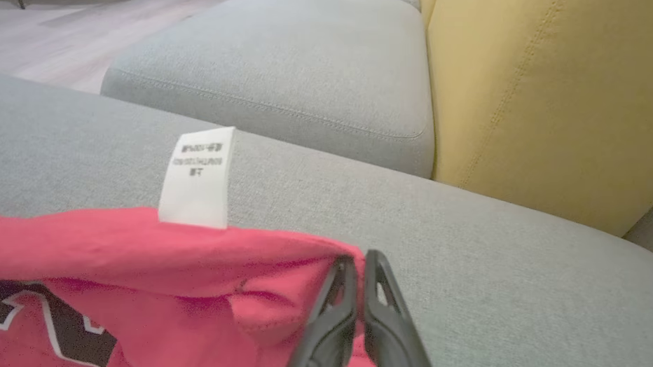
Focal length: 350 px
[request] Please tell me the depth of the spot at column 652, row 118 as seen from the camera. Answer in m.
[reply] 0.39 meters.
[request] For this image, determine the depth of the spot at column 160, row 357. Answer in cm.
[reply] 13 centimeters.
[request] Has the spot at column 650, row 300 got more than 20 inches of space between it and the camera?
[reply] No.
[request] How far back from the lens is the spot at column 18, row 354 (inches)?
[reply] 6 inches.
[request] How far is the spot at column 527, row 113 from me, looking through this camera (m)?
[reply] 0.44 meters.
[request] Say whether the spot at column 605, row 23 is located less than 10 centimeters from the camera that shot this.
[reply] No.
